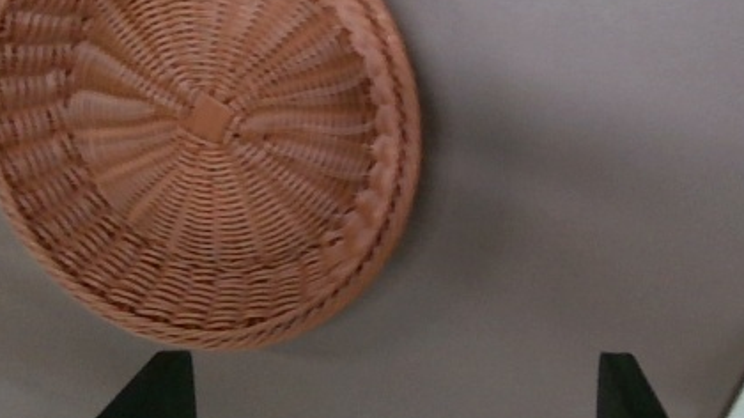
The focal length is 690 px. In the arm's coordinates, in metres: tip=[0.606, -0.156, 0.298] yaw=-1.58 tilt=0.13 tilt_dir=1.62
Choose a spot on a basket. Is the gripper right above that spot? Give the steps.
Basket: pixel (193, 107)
Where the gripper would land: (492, 144)
Gap right in the picture ≈ -0.198 m
Gap up in the picture ≈ 0.024 m
Picture right, in the arm's axes = (cos(yaw), sin(yaw)) = (cos(-1.58), sin(-1.58)) = (-0.009, -1.000)
Picture up, in the arm's axes = (-sin(yaw), cos(yaw)) = (1.000, -0.009)
Move = gap right × picture right + gap up × picture up = -0.198 × (-0.009, -1.000) + 0.024 × (1.000, -0.009) = (0.026, 0.198) m
New position = tip + move = (0.606, -0.156) + (0.026, 0.198) = (0.632, 0.042) m
Length of the move = √(0.026² + 0.198²) = 0.200 m
Lined up (within 0.02 m)? 0.200 ≥ 0.02, so no
